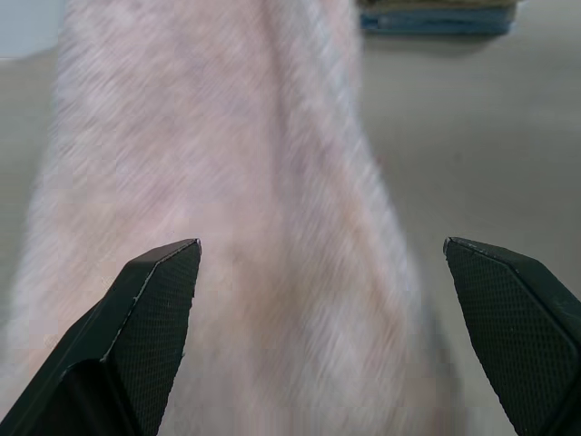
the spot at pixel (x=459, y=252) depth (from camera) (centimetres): 10
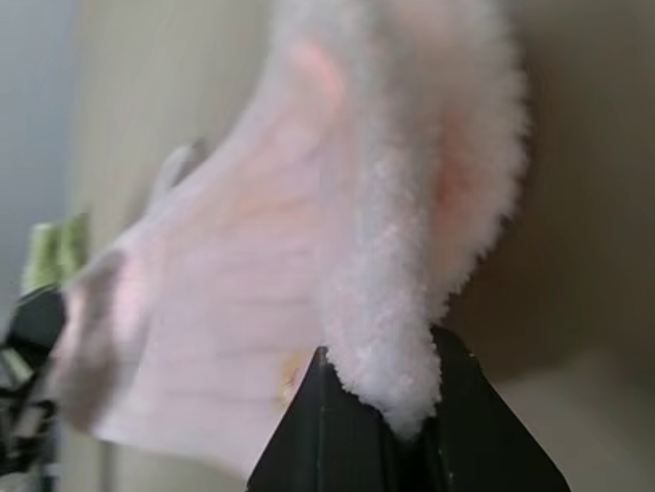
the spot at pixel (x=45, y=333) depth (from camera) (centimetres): 37
